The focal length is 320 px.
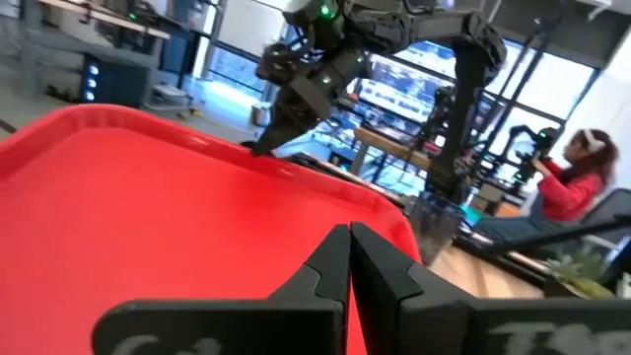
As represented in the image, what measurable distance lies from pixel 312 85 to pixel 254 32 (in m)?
4.771

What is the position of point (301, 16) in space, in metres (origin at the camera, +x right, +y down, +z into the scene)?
(-0.021, -0.200, 0.385)

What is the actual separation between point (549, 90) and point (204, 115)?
4406mm

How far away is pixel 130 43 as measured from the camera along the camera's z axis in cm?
353.3

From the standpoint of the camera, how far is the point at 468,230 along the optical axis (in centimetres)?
79.5

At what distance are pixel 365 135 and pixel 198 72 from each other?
350.2 centimetres

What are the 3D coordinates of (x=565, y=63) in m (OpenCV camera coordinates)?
(2.928, -1.394, 3.750)

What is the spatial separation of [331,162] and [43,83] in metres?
2.972

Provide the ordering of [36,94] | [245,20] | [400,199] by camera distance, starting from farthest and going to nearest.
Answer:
[245,20], [36,94], [400,199]

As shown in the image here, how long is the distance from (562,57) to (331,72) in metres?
4.597

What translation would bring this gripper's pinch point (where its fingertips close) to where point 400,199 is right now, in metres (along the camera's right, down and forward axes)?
(0.205, 0.030, 0.727)

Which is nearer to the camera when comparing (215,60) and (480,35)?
(480,35)

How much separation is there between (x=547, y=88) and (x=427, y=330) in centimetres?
485.4

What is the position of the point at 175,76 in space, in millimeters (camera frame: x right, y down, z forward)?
(-1964, -1441, 4376)

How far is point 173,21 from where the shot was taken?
12.928 feet

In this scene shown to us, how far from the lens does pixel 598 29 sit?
359.5 cm

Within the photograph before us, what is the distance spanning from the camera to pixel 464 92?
60.9cm

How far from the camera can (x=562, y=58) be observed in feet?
12.307

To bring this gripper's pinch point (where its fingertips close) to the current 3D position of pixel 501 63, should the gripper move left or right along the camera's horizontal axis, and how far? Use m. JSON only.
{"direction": "right", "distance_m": 0.311}

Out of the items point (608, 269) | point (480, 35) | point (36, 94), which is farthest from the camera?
point (36, 94)

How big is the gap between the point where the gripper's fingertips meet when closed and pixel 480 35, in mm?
555

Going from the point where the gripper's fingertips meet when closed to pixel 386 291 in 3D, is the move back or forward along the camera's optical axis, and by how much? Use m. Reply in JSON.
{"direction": "back", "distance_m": 0.044}

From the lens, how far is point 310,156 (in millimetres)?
889

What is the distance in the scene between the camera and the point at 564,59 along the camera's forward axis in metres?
3.743

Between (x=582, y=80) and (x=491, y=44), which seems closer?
(x=491, y=44)

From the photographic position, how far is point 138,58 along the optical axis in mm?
3398
